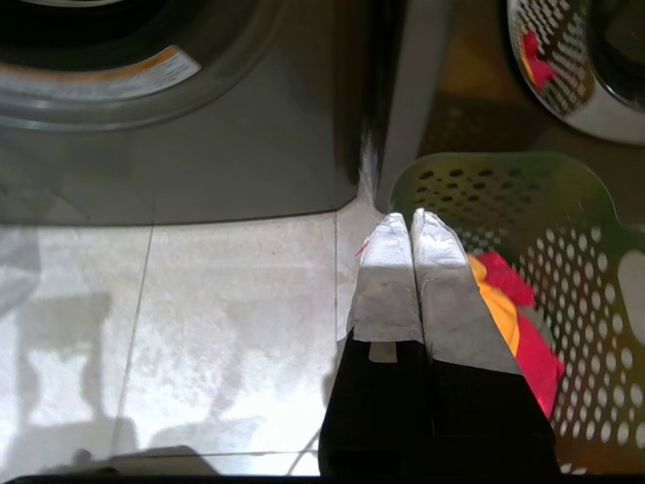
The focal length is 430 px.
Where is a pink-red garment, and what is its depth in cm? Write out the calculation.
Pixel: (501, 276)
Edges: (481, 254), (527, 306)
Apparent size = √((527 - 481)² + (306 - 254)²) = 69 px
True size ≈ 10.9 cm
Distance from the camera = focal length · true size / apparent size = 430 · 10.9 / 69 = 67.9 cm
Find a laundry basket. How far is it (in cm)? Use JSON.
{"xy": [525, 204], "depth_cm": 63.9}
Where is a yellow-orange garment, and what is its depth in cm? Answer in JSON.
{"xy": [501, 306], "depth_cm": 60.3}
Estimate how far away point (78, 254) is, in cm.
76.6
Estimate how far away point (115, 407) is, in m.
0.674
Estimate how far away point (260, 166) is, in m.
0.654
